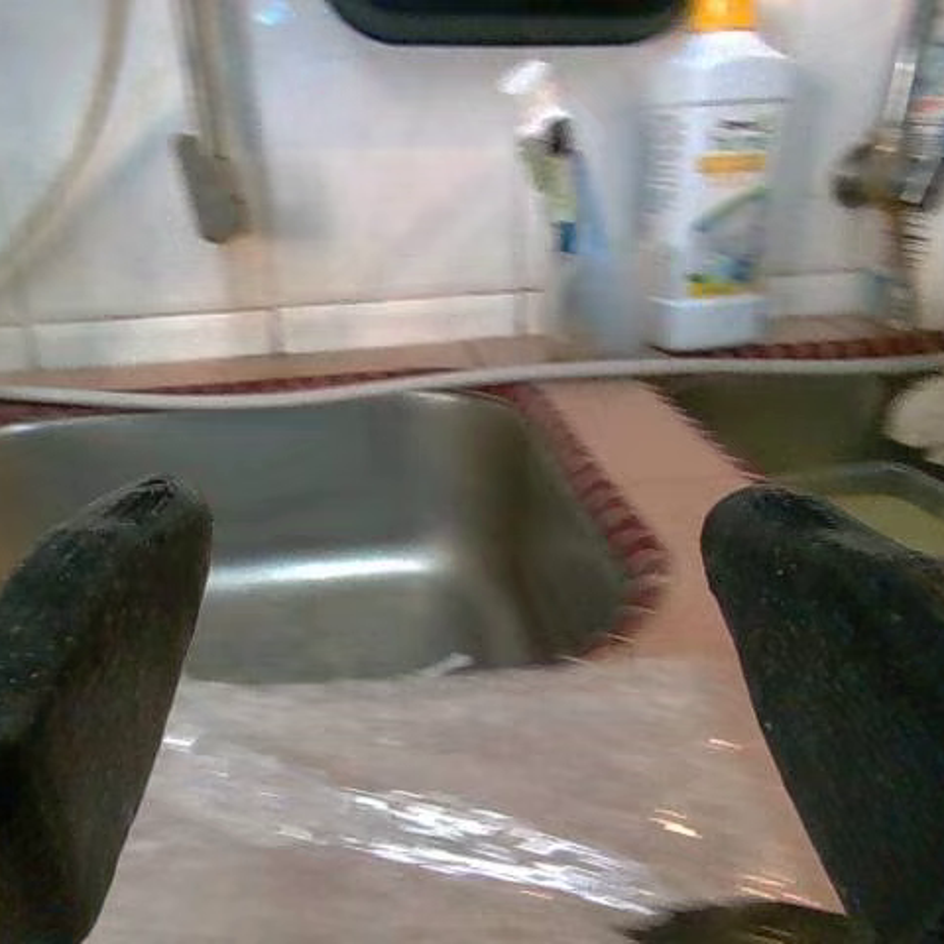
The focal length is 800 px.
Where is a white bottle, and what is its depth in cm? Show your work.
Location: (722, 93)
Opposite edges: (650, 169), (770, 182)
Apparent size = √((770 − 650)² + (182 − 169)²) = 121 px
Real size ≈ 7.6 cm
Distance = focal length × real size ÷ apparent size = 800 × 7.6 ÷ 121 = 50.2 cm
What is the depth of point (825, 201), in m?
0.596
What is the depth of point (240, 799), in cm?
19.3
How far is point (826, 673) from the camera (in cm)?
7.7
